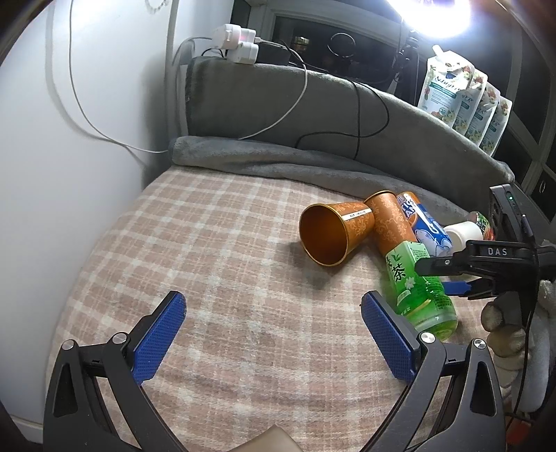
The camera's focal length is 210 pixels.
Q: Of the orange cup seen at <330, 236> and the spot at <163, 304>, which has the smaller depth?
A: Should be the spot at <163, 304>.
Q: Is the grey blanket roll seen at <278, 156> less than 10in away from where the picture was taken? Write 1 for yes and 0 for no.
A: 0
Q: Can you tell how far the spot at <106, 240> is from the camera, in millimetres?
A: The spot at <106, 240> sits about 215mm away.
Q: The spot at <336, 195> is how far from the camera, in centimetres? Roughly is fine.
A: Depth: 36cm.
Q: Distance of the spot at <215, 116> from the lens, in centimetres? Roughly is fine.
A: I'd say 35cm.
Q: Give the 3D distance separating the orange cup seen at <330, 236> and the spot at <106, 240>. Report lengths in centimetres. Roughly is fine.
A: Around 29cm.
